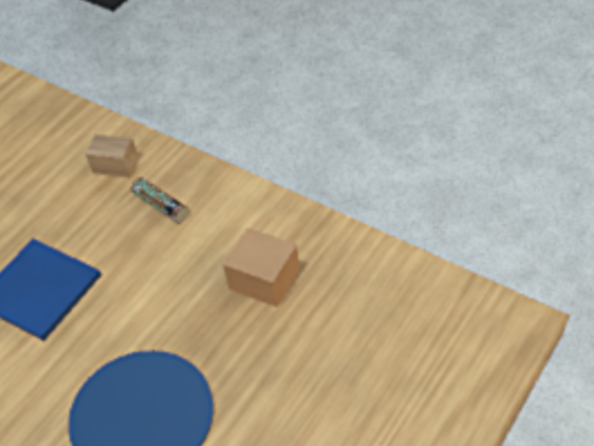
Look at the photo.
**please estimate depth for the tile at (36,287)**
59 cm.

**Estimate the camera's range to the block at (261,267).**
56 cm.

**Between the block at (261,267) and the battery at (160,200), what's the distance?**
12 cm.

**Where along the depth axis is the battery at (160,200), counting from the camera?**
63 cm.

